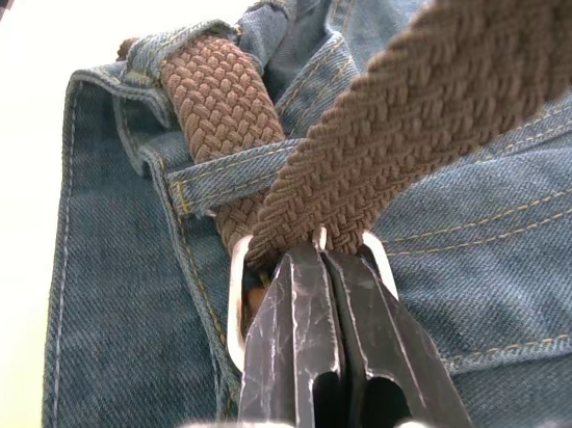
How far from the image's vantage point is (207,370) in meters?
0.10

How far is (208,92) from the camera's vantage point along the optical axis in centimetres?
12.1

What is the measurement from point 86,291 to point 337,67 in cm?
9.9

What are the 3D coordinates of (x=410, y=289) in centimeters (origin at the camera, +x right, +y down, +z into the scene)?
(3.1, 1.9, 10.3)

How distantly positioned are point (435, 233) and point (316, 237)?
39mm

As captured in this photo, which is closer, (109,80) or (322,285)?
(322,285)

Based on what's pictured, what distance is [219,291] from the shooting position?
0.11 meters

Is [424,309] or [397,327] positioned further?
[424,309]

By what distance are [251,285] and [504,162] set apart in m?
0.08

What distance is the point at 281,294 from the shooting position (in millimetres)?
72

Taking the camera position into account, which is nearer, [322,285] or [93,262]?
[322,285]

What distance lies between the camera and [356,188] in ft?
0.26

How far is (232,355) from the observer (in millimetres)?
88

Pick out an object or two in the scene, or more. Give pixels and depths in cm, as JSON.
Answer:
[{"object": "silver buckle", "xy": [235, 296], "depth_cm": 9.2}, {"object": "braided belt", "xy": [397, 121], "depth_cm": 6.8}]

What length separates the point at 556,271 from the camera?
3.94 inches

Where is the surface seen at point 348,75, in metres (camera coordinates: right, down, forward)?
(0.020, -0.044, 0.130)

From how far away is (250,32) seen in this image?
145 mm

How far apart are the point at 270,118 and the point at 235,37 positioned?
0.136ft
